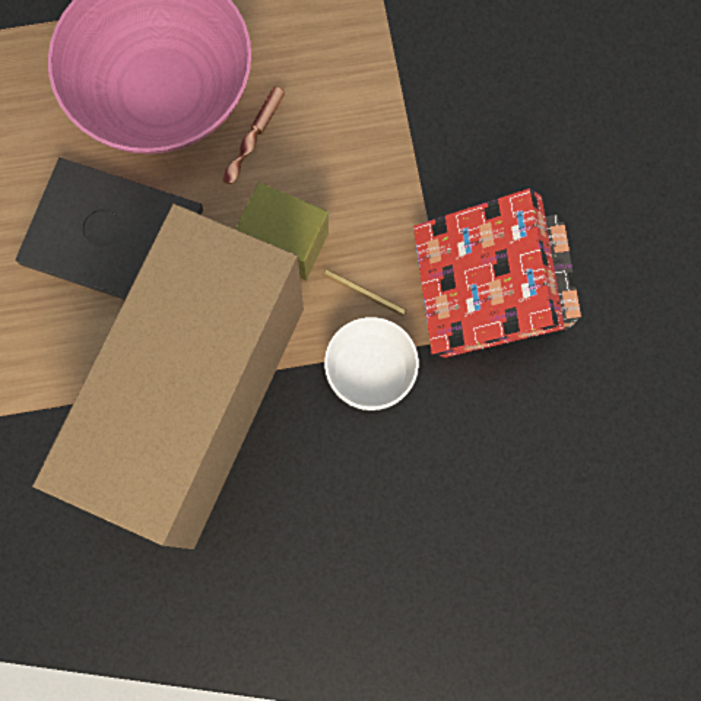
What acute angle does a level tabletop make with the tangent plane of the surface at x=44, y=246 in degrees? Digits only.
0
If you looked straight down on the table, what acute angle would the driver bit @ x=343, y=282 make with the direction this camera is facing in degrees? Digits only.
67
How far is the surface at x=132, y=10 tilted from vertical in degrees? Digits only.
37
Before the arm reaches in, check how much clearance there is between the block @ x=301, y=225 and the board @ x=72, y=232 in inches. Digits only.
2
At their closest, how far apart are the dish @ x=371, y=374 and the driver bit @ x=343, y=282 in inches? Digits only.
1
